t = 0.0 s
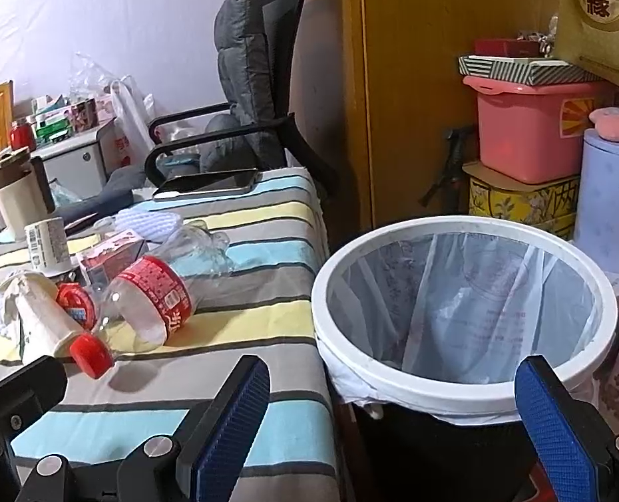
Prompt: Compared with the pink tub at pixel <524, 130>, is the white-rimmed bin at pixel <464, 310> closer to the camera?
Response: Yes

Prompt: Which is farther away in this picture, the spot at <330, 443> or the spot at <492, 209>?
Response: The spot at <492, 209>

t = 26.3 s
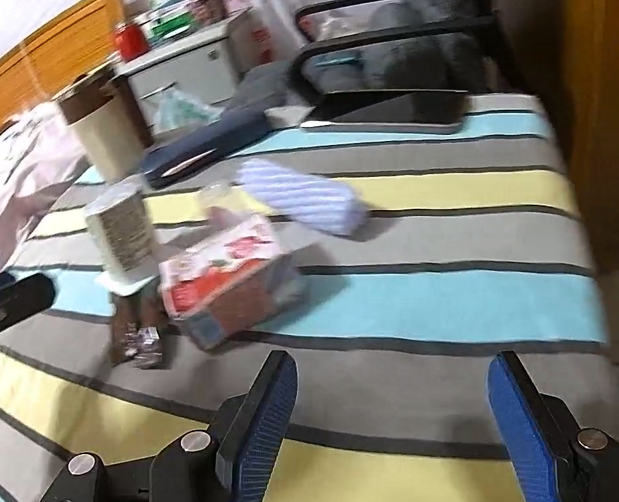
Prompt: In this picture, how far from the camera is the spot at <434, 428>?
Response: Around 6.0 inches

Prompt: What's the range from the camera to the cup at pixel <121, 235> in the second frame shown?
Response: Around 10.2 inches

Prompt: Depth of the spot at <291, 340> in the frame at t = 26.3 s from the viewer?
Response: Around 8.3 inches

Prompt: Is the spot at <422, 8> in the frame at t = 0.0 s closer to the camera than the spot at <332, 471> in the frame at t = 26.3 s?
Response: No

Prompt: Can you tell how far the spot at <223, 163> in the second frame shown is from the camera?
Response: Around 15.7 inches

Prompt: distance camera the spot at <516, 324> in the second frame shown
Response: Around 6.8 inches

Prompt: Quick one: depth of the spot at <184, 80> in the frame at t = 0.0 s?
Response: Around 52.6 inches

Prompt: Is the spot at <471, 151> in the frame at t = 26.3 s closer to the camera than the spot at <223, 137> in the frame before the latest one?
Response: Yes

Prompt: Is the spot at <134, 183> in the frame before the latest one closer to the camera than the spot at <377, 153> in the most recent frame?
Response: No

